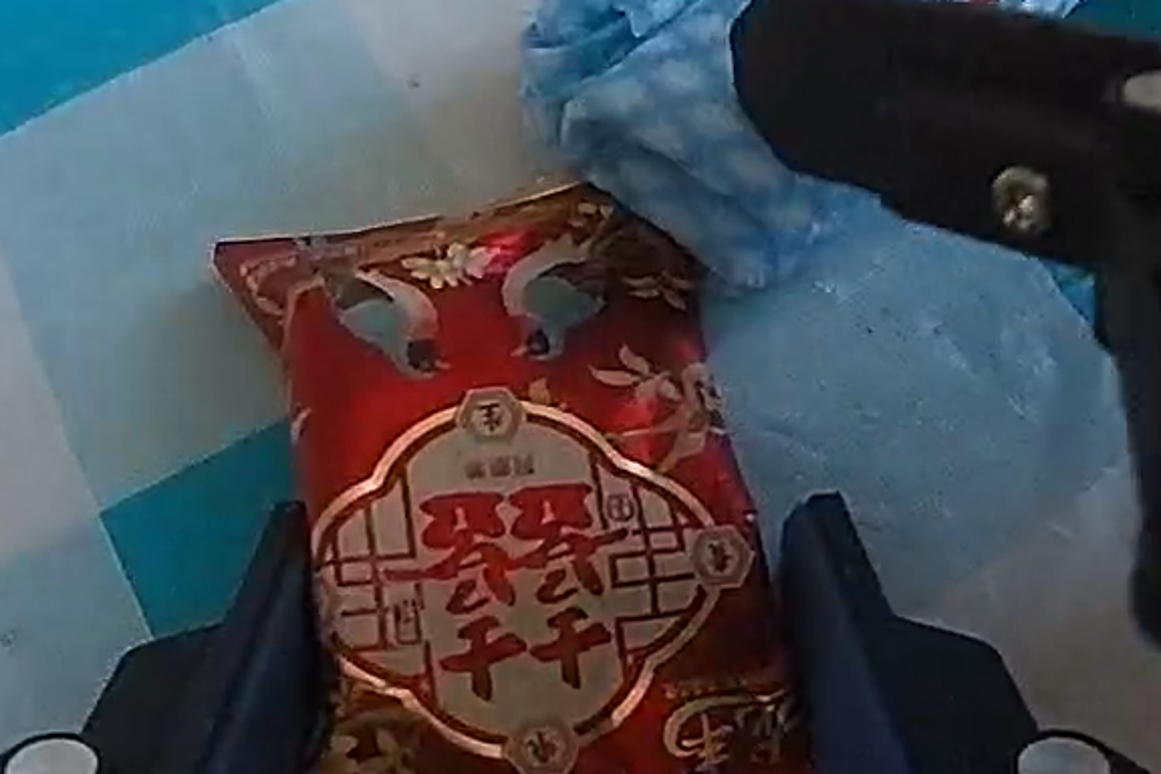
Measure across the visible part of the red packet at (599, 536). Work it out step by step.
True size ≈ 4.2 cm
Edges: (315, 584), (754, 510)
Apparent size = √((754 − 315)² + (584 − 510)²) = 445 px
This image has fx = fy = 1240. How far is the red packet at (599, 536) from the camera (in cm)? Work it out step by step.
Distance = focal length × true size / apparent size = 1240 × 4.2 / 445 = 11.7 cm
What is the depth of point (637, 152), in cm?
12.9
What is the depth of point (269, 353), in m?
0.142
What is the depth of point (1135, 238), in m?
0.069
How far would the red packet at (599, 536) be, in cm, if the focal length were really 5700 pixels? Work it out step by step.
Distance = focal length × true size / apparent size = 5700 × 4.2 / 445 = 53.8 cm
